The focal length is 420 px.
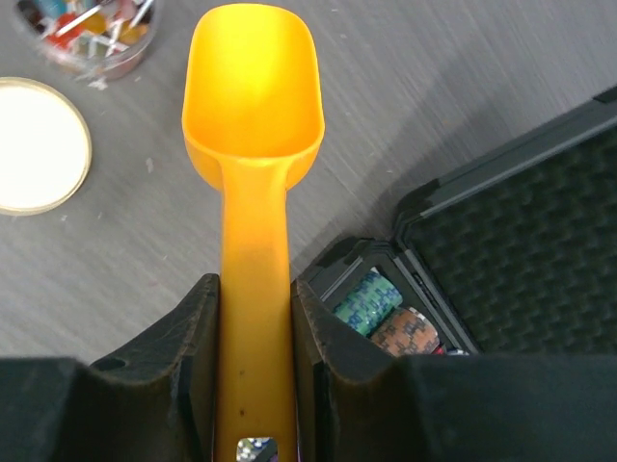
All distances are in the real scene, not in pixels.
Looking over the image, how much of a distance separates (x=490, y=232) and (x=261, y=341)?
29.3cm

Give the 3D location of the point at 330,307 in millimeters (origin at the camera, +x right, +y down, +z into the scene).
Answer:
(16, 60, 328)

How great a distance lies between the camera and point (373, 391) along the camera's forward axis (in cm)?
4.4

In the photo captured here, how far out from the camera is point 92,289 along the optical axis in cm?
28.9

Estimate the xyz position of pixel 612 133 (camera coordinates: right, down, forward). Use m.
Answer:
(0.200, -0.065, 0.297)

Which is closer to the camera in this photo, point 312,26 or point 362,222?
point 312,26

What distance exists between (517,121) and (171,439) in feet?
1.643

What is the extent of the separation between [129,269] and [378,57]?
280mm

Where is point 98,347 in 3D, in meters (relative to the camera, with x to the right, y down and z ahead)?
(-0.157, 0.088, 0.296)

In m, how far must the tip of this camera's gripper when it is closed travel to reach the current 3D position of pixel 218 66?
0.111

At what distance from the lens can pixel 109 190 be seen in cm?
28.7

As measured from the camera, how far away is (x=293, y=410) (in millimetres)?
107

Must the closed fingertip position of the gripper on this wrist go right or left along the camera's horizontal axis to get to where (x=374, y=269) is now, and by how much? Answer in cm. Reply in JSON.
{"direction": "right", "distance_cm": 7.2}

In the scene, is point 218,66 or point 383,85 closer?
point 218,66

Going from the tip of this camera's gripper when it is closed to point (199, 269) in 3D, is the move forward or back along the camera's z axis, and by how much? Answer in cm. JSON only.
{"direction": "forward", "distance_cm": 17.8}

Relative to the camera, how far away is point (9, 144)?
25.2 centimetres

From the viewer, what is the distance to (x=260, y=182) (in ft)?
0.475

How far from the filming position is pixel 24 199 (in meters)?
0.259

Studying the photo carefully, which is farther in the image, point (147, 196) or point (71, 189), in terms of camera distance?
point (147, 196)

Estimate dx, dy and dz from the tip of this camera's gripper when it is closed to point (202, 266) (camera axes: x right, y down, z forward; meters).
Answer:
(-0.066, 0.008, 0.179)

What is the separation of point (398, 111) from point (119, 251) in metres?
0.276

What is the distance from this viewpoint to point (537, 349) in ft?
1.364

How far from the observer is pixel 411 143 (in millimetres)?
409

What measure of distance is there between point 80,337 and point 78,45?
20.0 centimetres

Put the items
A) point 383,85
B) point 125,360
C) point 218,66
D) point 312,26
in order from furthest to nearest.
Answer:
1. point 383,85
2. point 312,26
3. point 218,66
4. point 125,360

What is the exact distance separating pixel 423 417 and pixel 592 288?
16.31 inches

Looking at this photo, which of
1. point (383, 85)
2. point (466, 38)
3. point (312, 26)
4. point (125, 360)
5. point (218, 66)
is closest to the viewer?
point (125, 360)
